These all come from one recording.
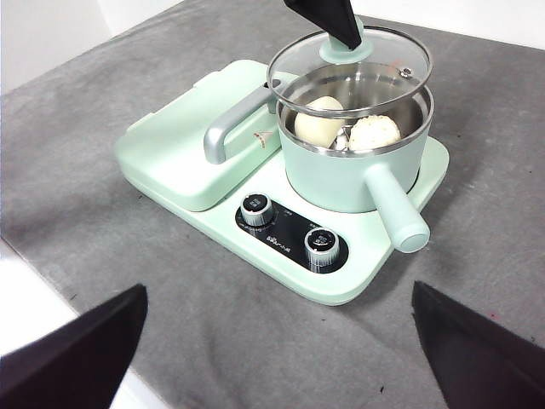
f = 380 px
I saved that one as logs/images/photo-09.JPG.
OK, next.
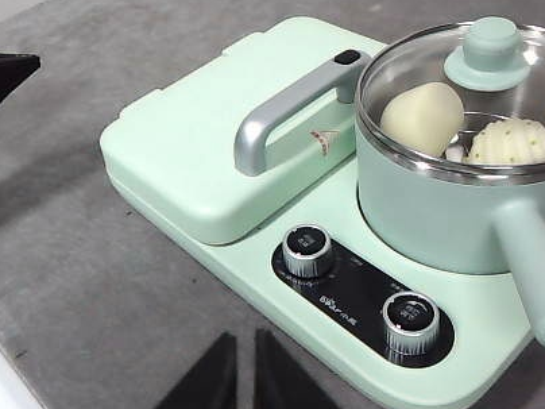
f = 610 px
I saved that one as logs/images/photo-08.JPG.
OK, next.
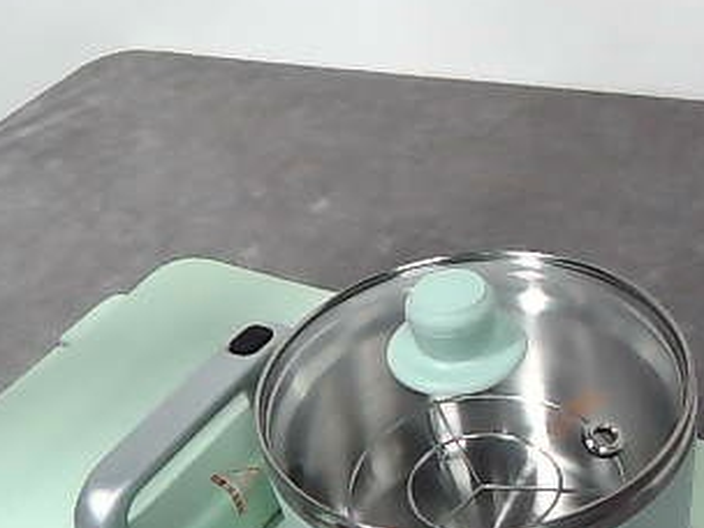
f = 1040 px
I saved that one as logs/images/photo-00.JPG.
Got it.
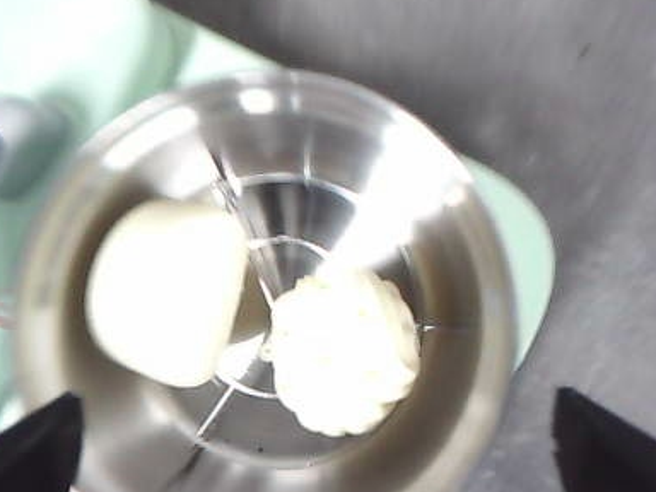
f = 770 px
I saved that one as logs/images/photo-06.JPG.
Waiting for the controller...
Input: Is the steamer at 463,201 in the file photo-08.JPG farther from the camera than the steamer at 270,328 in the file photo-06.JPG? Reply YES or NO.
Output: YES
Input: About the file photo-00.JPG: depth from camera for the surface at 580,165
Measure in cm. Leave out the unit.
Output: 77.2
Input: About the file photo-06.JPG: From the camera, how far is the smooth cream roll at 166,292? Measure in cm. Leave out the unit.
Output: 25.5
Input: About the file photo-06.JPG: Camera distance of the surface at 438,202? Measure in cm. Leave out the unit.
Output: 23.7
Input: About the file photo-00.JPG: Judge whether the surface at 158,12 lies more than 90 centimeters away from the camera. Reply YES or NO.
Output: YES
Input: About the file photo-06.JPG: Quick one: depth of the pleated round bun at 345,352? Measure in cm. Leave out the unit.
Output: 25.0
